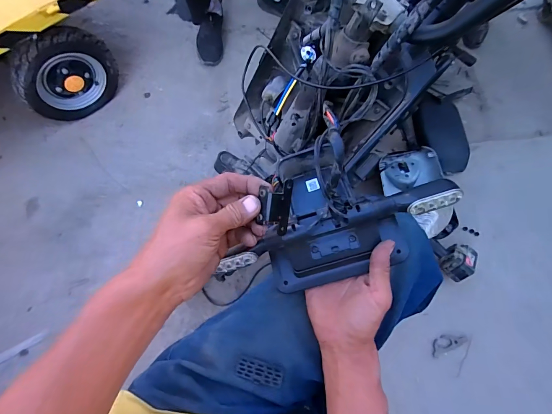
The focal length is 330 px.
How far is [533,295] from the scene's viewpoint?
1017 mm

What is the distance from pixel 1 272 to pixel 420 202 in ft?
4.014

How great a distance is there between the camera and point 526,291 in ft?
3.316

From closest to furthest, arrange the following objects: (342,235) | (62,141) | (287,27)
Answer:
(342,235)
(287,27)
(62,141)

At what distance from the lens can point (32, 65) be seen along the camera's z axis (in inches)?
37.77

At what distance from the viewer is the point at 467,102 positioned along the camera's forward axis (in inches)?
47.25

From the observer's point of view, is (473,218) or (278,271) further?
(473,218)

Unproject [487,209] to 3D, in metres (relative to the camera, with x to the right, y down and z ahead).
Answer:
(0.710, 0.008, 1.098)

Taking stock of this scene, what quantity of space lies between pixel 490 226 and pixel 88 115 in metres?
1.435

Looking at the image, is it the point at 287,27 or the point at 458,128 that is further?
the point at 458,128

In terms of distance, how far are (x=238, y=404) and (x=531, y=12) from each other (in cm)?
165.0

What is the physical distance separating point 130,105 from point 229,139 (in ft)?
1.248

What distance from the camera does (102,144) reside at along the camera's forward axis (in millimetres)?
1156

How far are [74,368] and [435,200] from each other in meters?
0.374

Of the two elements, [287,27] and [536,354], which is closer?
[287,27]

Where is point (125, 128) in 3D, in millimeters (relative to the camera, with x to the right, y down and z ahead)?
(-543, -283, 1175)

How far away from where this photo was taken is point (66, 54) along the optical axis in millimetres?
1007

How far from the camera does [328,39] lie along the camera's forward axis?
1.197 feet

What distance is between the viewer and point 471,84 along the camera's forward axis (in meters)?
1.150

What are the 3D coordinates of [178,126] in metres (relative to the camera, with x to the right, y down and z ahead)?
(-0.356, -0.296, 1.199)

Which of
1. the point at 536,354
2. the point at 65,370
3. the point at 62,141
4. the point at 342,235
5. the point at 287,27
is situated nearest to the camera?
the point at 65,370

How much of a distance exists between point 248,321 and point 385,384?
72.9 centimetres

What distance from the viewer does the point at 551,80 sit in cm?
119.2
